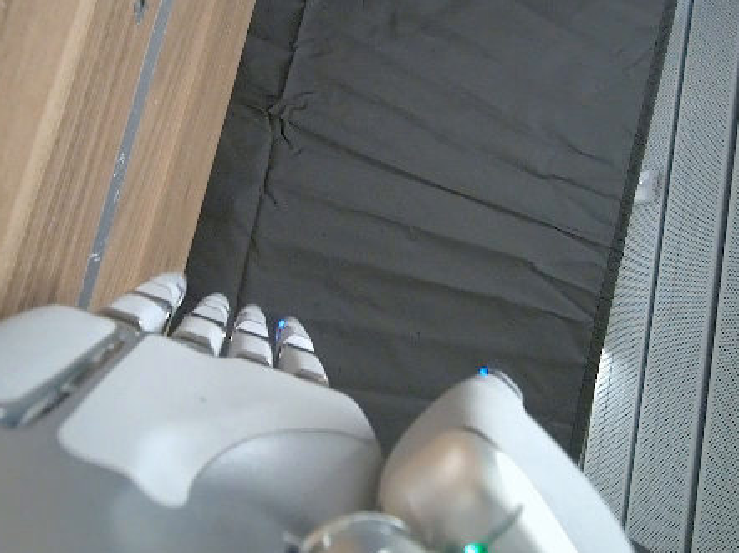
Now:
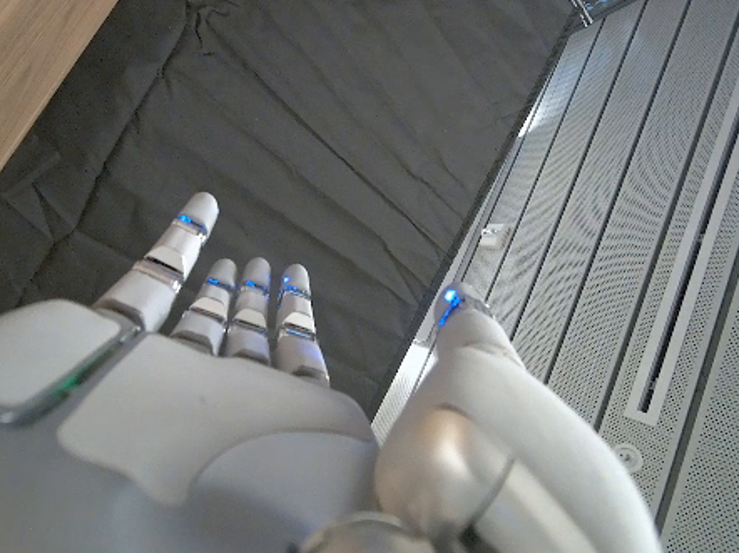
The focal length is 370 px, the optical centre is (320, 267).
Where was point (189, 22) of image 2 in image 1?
[275, 131]
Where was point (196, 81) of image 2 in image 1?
[295, 182]
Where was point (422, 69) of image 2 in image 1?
[517, 57]
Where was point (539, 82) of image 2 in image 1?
[670, 1]
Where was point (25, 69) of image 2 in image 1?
[166, 260]
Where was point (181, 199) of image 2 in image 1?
[314, 302]
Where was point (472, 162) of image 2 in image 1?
[610, 131]
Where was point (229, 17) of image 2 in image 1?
[309, 107]
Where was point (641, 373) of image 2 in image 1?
out of view
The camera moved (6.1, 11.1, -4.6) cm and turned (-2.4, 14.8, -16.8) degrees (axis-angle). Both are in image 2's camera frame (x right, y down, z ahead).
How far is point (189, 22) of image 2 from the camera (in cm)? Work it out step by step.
Match in image 1: (275, 131)
Lens distortion: small, but non-square pixels can throw off triangulation
Estimated depth ~ 62.7 cm
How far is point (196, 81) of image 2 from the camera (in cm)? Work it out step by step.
Match in image 1: (295, 182)
Lens distortion: small, but non-square pixels can throw off triangulation
Estimated depth ~ 64.4 cm
